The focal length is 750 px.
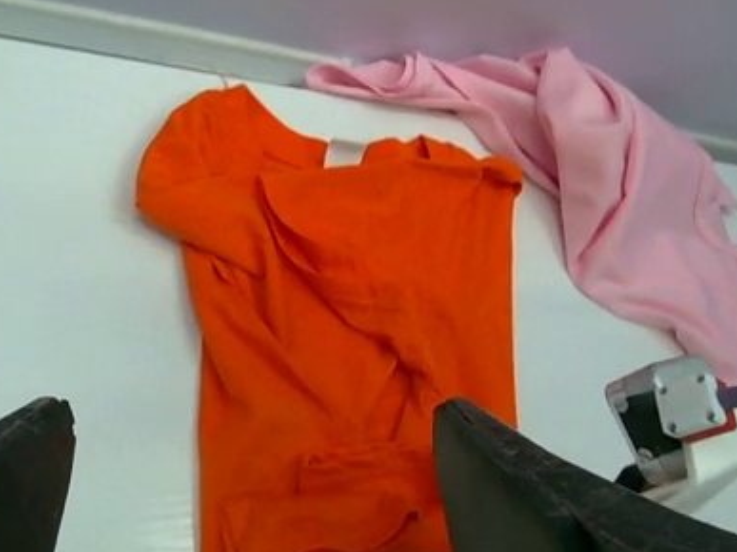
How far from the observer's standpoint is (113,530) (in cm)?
37.1

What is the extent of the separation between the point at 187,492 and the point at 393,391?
14.8cm

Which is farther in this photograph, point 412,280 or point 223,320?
point 412,280

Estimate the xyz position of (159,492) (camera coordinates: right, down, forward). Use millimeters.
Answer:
(-114, 118, 390)

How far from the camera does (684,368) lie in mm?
284

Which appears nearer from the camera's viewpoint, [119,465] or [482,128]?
[119,465]

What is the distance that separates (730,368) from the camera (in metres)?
0.618

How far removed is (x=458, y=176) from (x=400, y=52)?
111mm

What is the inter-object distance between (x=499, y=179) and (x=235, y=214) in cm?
21.5

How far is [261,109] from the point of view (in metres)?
0.509

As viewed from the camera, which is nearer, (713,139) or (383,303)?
(383,303)

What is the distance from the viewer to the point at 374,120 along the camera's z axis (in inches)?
22.27

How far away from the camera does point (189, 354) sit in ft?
1.407

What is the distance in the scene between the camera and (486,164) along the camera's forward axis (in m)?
0.559

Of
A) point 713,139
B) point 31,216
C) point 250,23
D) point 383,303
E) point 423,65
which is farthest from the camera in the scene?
point 713,139

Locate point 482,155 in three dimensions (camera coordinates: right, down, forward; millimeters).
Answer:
(88, -94, 605)

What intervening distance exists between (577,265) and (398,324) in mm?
191

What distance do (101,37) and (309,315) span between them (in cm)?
23.2

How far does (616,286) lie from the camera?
0.605 meters

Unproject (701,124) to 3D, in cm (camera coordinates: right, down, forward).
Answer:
(31.5, -14.3, 75.7)

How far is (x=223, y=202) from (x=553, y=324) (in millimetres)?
266

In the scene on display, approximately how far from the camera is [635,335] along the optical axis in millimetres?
607

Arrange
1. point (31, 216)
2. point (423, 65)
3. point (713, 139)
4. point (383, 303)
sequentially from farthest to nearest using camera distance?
point (713, 139) → point (423, 65) → point (383, 303) → point (31, 216)
